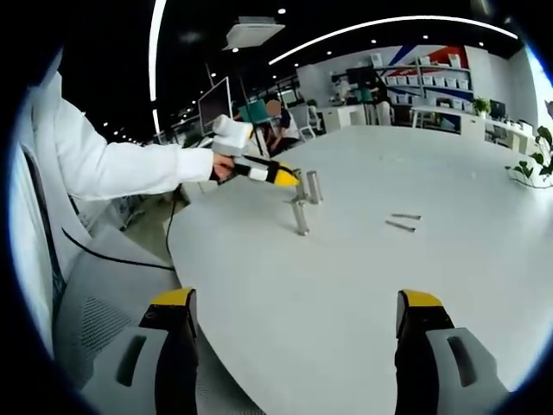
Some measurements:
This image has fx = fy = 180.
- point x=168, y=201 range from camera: 127 inches
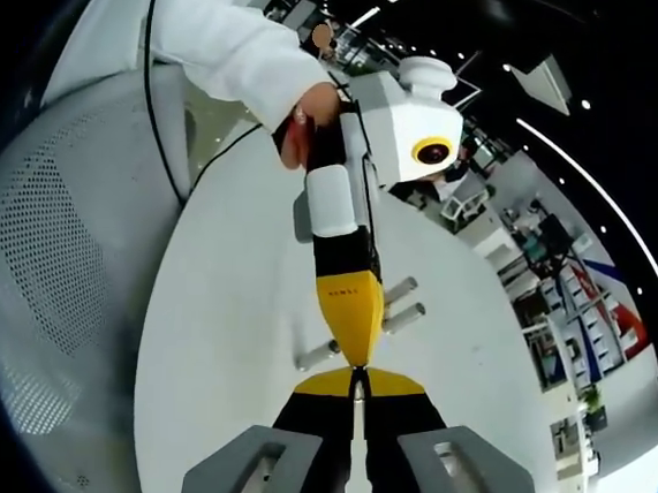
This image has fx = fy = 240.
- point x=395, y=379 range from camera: 4 inches
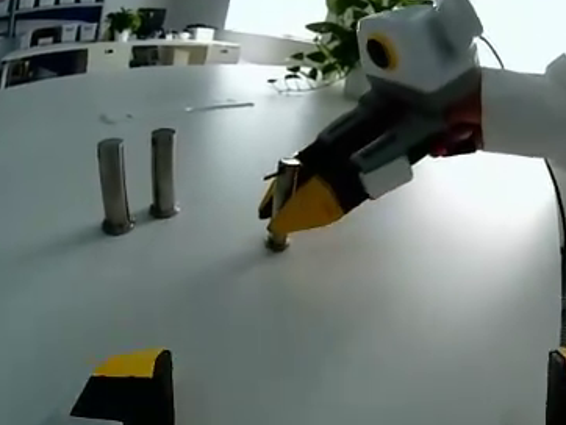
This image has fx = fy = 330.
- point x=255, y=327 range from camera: 7 inches
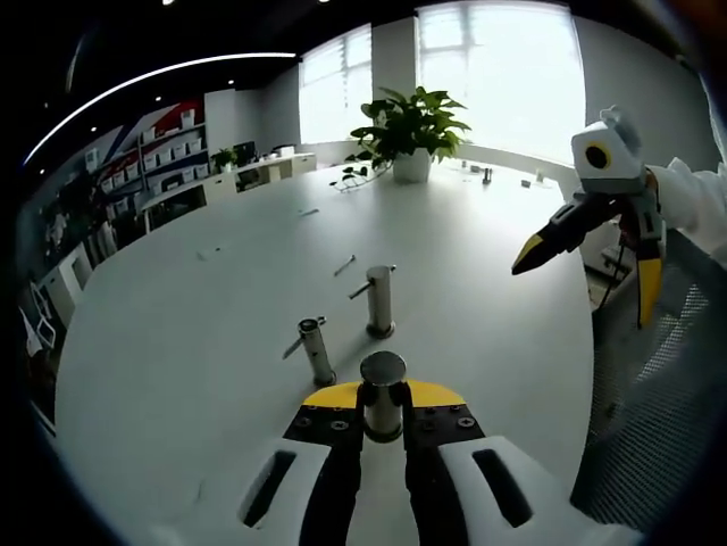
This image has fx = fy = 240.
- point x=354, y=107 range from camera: 108 inches
